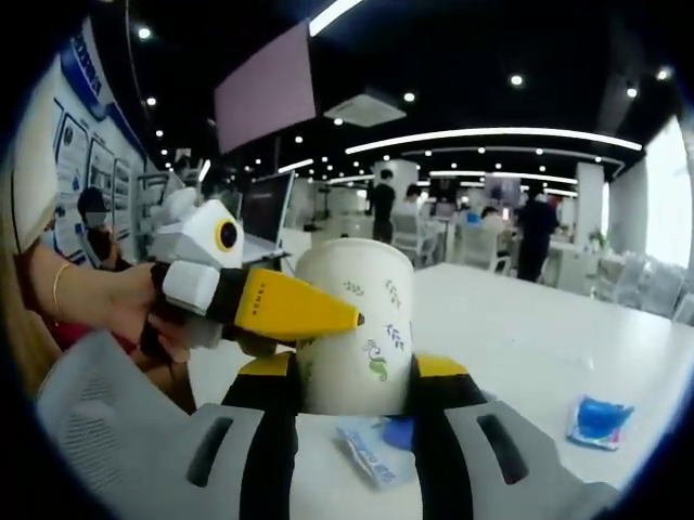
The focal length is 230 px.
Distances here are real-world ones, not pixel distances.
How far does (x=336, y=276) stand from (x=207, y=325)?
99mm

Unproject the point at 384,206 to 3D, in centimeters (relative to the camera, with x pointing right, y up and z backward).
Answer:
(50.4, 77.4, -356.1)

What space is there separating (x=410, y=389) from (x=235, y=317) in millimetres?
79

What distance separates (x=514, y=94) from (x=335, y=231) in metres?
4.564

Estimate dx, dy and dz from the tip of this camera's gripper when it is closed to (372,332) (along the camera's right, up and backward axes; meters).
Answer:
(-0.003, 0.024, 0.038)

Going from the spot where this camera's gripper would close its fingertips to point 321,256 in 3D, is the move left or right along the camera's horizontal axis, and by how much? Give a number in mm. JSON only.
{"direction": "left", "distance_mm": 26}

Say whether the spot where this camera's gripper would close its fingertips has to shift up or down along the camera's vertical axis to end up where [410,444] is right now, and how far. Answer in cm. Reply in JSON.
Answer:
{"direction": "down", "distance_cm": 17.7}

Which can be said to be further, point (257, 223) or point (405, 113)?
point (405, 113)

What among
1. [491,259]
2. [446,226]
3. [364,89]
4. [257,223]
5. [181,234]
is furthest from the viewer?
[446,226]

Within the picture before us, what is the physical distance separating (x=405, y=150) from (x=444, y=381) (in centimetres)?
596.3

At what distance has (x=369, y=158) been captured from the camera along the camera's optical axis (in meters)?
5.382

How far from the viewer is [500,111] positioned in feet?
8.730

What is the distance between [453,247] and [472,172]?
2650 mm

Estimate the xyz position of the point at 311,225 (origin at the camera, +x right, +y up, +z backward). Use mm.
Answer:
(-960, 696, -5355)

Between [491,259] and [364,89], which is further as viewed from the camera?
[364,89]

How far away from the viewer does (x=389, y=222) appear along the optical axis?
11.674 ft

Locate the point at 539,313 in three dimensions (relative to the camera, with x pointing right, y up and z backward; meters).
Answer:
(0.586, -0.183, -0.528)

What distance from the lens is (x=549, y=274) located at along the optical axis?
87.15 inches

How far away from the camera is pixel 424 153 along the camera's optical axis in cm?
518.4

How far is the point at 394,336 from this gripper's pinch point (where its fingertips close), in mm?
41

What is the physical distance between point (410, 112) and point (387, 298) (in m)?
4.267

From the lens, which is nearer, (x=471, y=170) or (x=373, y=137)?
(x=373, y=137)

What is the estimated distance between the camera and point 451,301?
2.189 ft

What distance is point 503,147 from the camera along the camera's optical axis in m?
3.869

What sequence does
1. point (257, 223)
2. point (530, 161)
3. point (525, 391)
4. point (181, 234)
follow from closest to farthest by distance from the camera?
point (181, 234) < point (525, 391) < point (257, 223) < point (530, 161)

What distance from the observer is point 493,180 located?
8.802ft

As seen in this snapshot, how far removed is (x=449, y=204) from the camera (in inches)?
133.83
